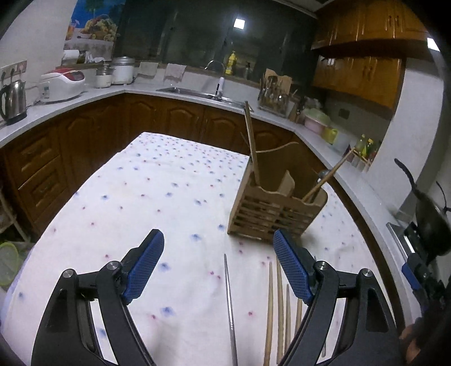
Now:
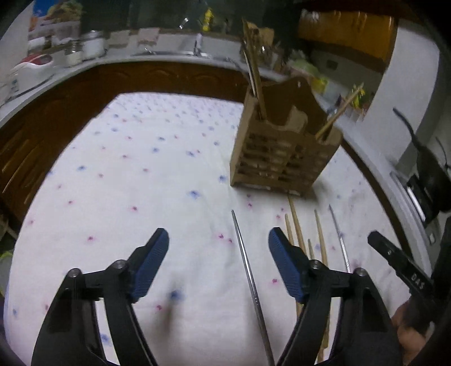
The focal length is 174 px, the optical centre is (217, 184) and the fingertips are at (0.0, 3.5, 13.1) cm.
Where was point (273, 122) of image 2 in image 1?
[264, 187]
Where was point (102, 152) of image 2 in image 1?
[123, 187]
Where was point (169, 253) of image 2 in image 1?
[169, 280]
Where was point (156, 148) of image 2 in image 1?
[169, 192]
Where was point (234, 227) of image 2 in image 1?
[224, 268]
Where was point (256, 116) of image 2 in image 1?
[250, 182]
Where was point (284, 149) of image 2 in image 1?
[273, 209]
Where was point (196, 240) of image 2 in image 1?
[192, 273]
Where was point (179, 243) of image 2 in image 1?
[178, 274]
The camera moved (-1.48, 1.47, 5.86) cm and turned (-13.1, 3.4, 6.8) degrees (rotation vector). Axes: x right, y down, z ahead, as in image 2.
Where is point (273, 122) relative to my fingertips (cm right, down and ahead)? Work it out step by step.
Same point in image 1: (264, 187)
Lens distortion: too large to triangulate
Estimated depth ≈ 25.0 cm
Right of the camera ≈ 8.8 cm
Down from the camera ≈ -9.8 cm
From the fingertips = (right, down, depth) − fingertips = (8.8, -9.8, 25.0) − (0.0, 3.5, 13.1) = (8.8, -13.3, 11.9) cm
Between the fingers? no
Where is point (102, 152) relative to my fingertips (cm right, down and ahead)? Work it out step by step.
Same point in image 1: (123, 187)
Lens distortion: too large to triangulate
Estimated depth ≈ 26.3 cm
Right of the camera ≈ -20.9 cm
Down from the camera ≈ -5.8 cm
From the fingertips = (right, down, depth) − fingertips = (-20.9, -5.8, 26.3) − (0.0, 3.5, 13.1) = (-20.9, -9.3, 13.2) cm
Between the fingers? no
